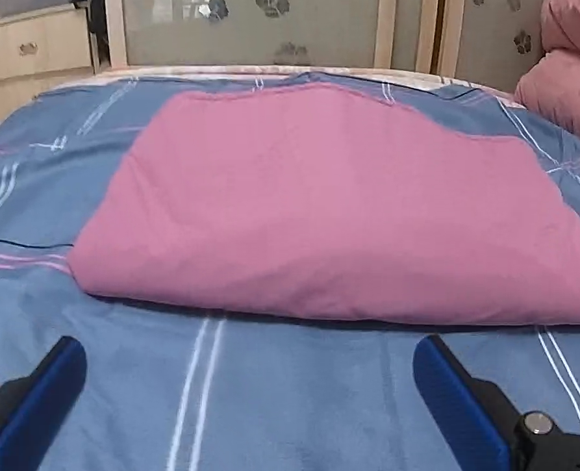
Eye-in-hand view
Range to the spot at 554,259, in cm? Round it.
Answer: approx. 32 cm
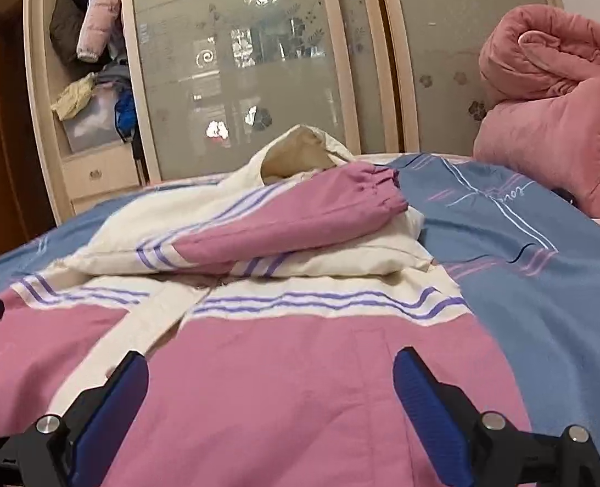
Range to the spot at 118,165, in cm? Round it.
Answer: approx. 131 cm
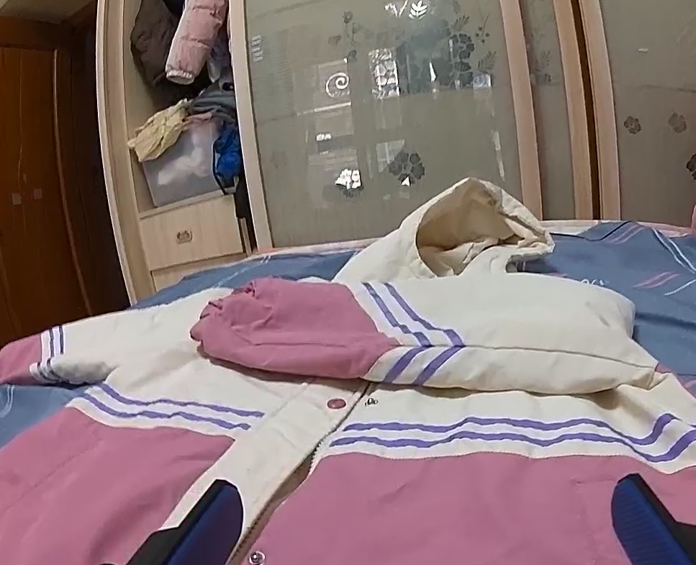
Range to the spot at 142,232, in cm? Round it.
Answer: approx. 154 cm
